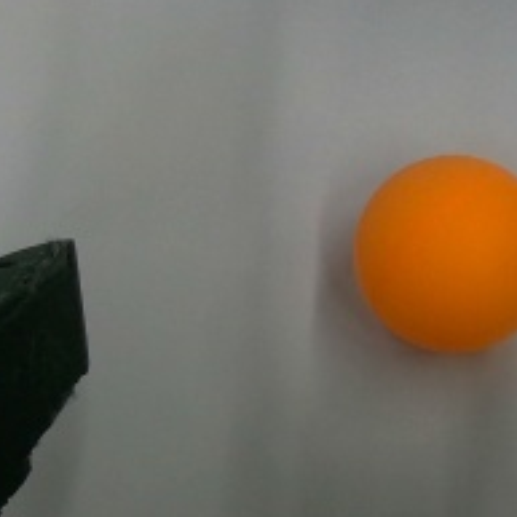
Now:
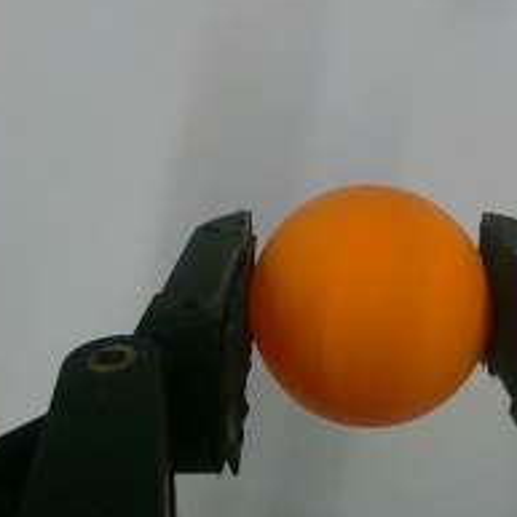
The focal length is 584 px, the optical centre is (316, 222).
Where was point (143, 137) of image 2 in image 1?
out of view
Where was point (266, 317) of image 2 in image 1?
on the gripper
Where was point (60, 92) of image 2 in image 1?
out of view
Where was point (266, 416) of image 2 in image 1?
out of view
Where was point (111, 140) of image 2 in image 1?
out of view
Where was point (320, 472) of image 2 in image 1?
out of view
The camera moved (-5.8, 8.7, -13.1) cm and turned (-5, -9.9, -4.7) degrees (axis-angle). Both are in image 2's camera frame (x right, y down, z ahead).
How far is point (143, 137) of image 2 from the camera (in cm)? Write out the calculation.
Same point in image 1: out of view, so can't triangulate
Estimated depth ≈ 30.9 cm
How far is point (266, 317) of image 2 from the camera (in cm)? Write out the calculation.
Same point in image 1: it moves with the camera, so can't triangulate
Estimated depth ≈ 7.8 cm
